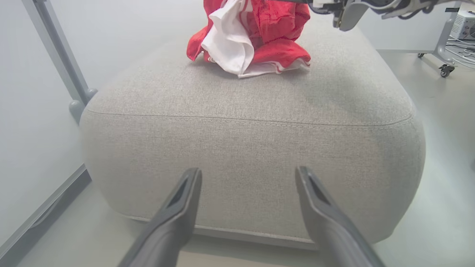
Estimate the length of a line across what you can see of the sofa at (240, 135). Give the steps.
Actual size ≈ 51.9 cm
Opposite edges: (81, 145), (421, 125)
Apparent size = √((421 - 81)² + (145 - 125)²) = 341 px
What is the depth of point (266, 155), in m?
0.32
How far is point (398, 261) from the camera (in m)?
0.48
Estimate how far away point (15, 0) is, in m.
0.46
